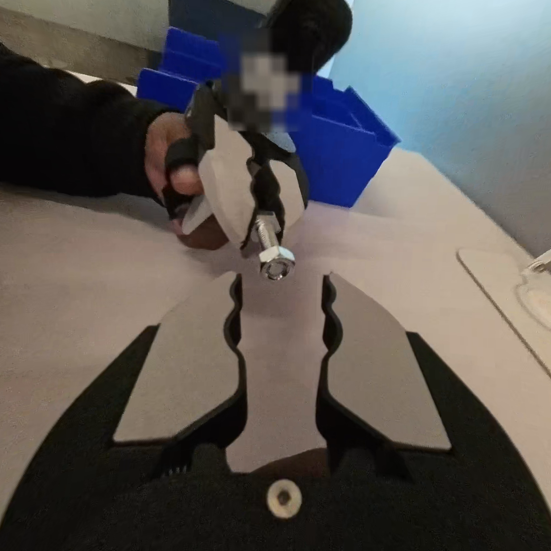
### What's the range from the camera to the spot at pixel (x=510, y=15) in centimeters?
55.7

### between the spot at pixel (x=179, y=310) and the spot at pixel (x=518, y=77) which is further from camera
spot at pixel (x=518, y=77)

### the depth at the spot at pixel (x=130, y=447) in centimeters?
5.8

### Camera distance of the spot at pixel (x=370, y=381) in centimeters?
7.1

